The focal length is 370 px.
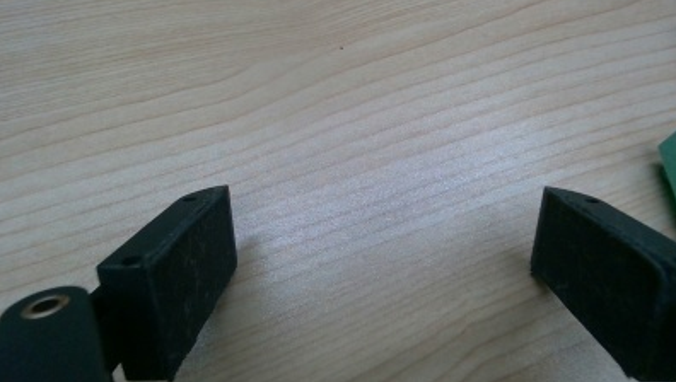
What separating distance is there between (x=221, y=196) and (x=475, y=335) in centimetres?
7.0

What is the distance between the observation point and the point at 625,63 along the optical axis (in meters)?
0.133

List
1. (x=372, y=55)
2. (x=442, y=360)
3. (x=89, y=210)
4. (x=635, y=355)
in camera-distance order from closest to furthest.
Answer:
1. (x=635, y=355)
2. (x=442, y=360)
3. (x=89, y=210)
4. (x=372, y=55)

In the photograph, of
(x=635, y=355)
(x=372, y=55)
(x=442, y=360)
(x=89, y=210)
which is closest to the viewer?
(x=635, y=355)

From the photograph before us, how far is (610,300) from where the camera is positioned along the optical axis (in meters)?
0.065

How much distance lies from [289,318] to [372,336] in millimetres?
22

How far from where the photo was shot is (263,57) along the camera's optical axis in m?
0.138

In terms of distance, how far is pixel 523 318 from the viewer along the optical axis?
93mm

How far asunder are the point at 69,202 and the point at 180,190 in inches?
1.28

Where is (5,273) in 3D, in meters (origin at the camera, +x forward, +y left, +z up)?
(0.102, 0.089, -0.022)

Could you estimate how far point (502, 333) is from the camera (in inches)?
3.62

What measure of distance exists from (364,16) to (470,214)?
9.2 centimetres

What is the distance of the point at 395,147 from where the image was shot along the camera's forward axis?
0.388 feet

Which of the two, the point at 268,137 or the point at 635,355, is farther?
the point at 268,137

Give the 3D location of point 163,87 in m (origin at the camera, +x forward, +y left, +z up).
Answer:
(0.132, 0.062, 0.037)

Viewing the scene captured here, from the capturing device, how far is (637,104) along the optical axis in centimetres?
12.4

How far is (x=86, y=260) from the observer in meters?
0.103

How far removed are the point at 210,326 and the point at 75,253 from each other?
0.148 ft

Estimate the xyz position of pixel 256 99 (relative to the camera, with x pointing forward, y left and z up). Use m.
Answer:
(0.128, 0.028, 0.032)

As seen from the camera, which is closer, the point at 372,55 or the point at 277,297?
the point at 277,297

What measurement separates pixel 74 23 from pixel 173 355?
0.492 ft

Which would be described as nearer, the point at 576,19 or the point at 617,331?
the point at 617,331

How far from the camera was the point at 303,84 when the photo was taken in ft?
0.431
